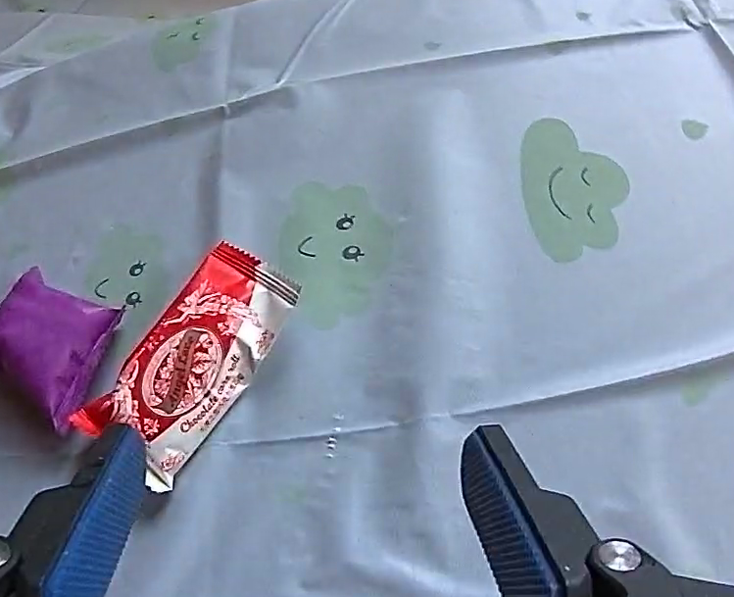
> closer to camera: pixel column 37, row 135 or pixel column 194, row 493?
Pixel column 194, row 493
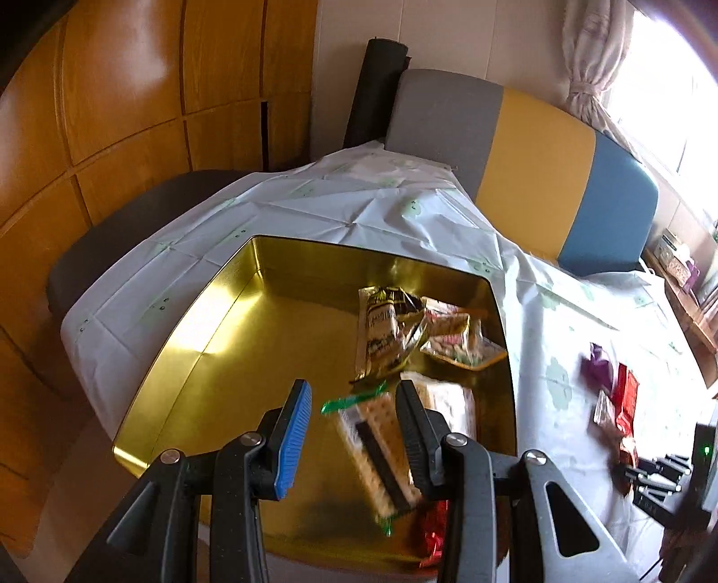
> closer to camera: pixel column 466, row 536 or pixel column 565, row 379?
Pixel column 466, row 536
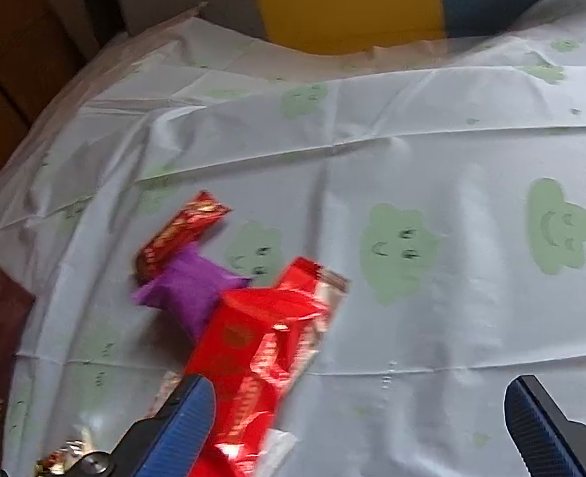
> closer to camera: pixel column 419, row 109 or pixel column 476, row 155?
Pixel column 476, row 155
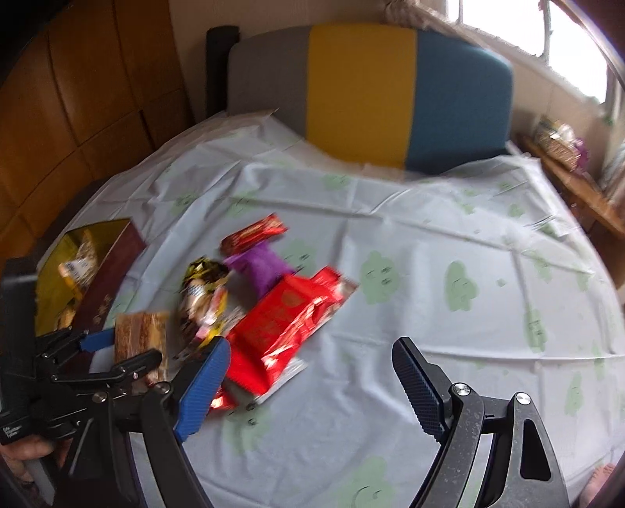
> closer to camera: pixel column 408, row 213 or pixel column 326, row 92?
Pixel column 408, row 213
